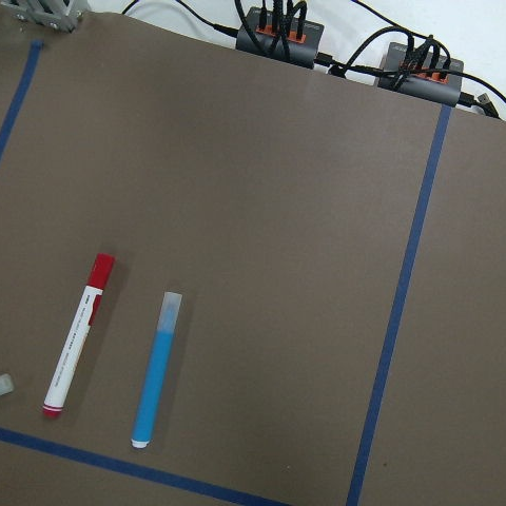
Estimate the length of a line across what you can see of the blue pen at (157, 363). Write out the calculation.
True size ≈ 13.2 cm
Edges: (139, 447), (173, 293)
Apparent size = √((173 - 139)² + (447 - 293)²) = 158 px
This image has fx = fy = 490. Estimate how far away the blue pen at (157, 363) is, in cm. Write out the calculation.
Depth = focal length × true size / apparent size = 490 × 13.2 / 158 = 40.9 cm
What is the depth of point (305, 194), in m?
0.464
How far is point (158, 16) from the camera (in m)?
0.587
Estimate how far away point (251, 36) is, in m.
0.527
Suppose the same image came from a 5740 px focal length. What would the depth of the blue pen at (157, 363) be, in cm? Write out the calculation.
Depth = focal length × true size / apparent size = 5740 × 13.2 / 158 = 479.5 cm
